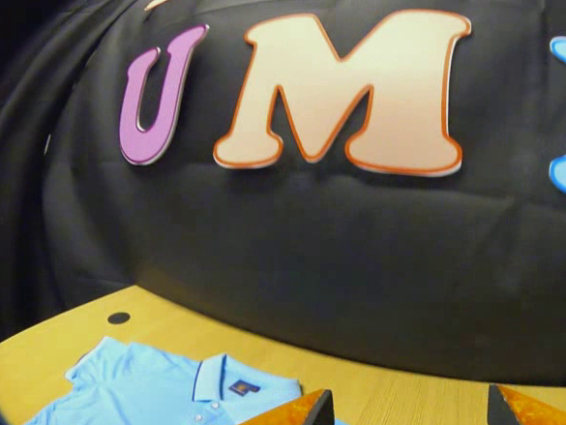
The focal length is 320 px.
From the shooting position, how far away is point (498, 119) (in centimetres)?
30.8

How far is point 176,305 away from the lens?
0.660m

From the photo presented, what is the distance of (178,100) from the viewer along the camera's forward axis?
1.636 feet

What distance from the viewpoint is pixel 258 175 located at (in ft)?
1.534

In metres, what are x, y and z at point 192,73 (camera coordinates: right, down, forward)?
(-0.200, -0.288, 0.510)

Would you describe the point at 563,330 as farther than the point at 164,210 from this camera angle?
No

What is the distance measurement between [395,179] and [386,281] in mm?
156

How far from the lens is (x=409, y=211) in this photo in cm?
36.5

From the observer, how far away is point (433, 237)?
0.352 metres

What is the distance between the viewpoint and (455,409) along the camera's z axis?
0.277 metres

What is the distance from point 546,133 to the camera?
0.276 metres

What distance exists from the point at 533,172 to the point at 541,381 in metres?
0.376

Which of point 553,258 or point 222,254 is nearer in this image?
point 553,258

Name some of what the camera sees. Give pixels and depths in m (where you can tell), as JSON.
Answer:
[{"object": "light-blue polo shirt", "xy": [152, 408]}, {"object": "collar", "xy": [220, 379], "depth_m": 0.405}]

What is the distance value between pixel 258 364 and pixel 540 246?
0.464 m

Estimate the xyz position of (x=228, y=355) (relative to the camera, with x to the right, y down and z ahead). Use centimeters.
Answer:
(-11.1, 25.5, 46.7)

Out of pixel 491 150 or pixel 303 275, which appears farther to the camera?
pixel 303 275

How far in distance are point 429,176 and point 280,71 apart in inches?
11.35
